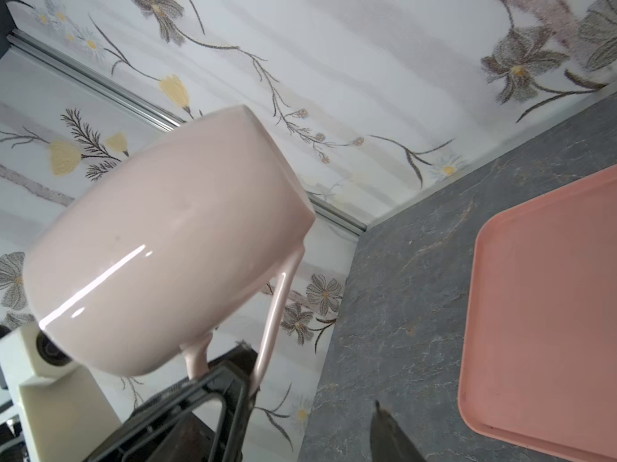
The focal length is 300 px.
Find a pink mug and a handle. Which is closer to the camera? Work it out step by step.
Pink mug: pixel (159, 253), depth: about 10.4 cm
Handle: pixel (291, 264), depth: about 12.6 cm
Comparison: 10.4 < 12.6
Answer: pink mug
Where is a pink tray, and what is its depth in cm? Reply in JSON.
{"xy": [581, 368], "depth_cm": 27.6}
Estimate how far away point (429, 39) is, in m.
0.431
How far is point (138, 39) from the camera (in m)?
0.606
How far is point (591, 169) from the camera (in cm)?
34.2
